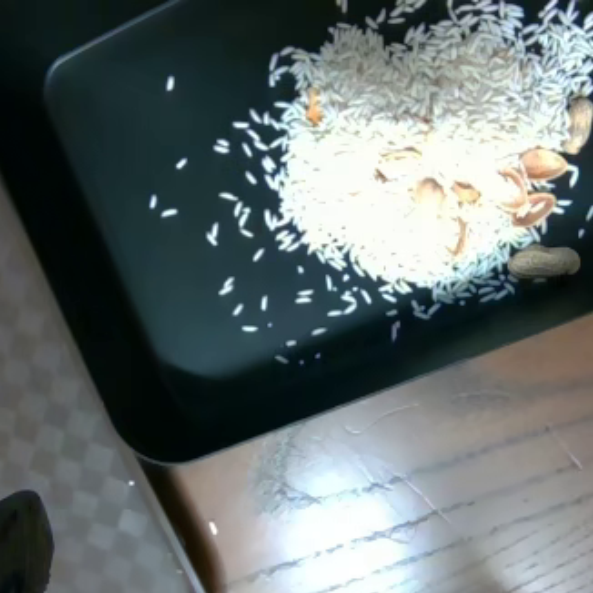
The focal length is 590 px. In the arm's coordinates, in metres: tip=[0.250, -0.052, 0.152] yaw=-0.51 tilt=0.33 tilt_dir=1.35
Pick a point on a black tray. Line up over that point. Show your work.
Black tray: at (66, 62)
Where the gripper would land: (366, 372)
Error right in the picture ≈ -0.130 m
Error up in the picture ≈ 0.129 m
Picture right, in the arm's axes = (cos(yaw), sin(yaw)) = (cos(-0.51), sin(-0.51)) = (0.873, -0.488)
Picture up, in the arm's axes = (-sin(yaw), cos(yaw)) = (0.488, 0.873)
Move = error right · picture right + error up · picture up = -0.130 · (0.873, -0.488) + 0.129 · (0.488, 0.873) = (-0.051, 0.176) m
Goal = tip + move = (0.250, -0.052) + (-0.051, 0.176) = (0.199, 0.124) m
Distance to move = √((-0.051)² + 0.176²) = 0.183 m
Lined up before moving (within 0.02 m)? 0.183 ≥ 0.02, so no
